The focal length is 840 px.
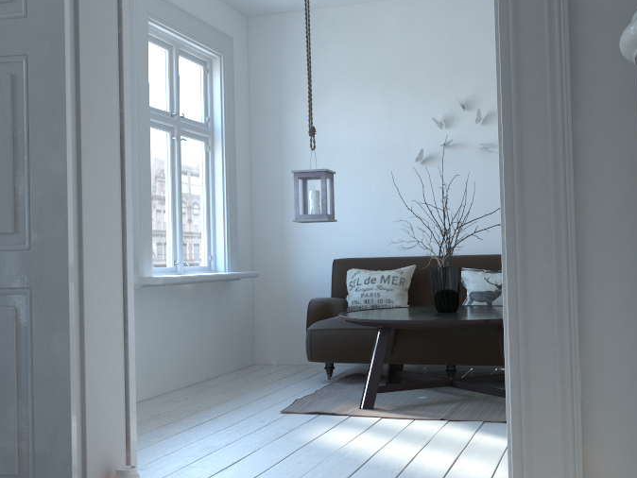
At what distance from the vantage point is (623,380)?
2110mm

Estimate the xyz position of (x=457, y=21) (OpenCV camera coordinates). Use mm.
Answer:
(1040, -1626, 6252)

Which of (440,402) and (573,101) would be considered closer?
(573,101)

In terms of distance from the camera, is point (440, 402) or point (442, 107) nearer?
point (440, 402)

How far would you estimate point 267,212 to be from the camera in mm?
6722

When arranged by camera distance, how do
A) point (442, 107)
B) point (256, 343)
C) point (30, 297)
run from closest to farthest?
point (30, 297) → point (442, 107) → point (256, 343)

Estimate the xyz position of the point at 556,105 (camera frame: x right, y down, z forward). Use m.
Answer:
(0.60, -0.34, 2.12)

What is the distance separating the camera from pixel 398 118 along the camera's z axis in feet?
21.0

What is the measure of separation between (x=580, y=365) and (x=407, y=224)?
423cm

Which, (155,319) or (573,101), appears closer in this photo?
(573,101)

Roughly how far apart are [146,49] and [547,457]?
12.6ft

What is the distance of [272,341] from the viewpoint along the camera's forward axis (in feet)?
22.0

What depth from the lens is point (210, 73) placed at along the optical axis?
6192 mm

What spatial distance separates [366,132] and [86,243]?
408 centimetres

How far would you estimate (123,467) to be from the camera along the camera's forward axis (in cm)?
273

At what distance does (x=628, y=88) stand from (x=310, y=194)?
316 centimetres

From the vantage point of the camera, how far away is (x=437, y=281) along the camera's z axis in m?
4.91

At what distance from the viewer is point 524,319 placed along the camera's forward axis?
214 cm

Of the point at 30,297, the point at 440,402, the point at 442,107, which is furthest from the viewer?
the point at 442,107

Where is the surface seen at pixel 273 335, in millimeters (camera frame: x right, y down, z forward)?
(-359, 773, 6692)

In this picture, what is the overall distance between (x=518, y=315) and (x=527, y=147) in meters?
0.43

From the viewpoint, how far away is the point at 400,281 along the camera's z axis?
19.4ft

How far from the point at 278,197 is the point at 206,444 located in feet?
10.3
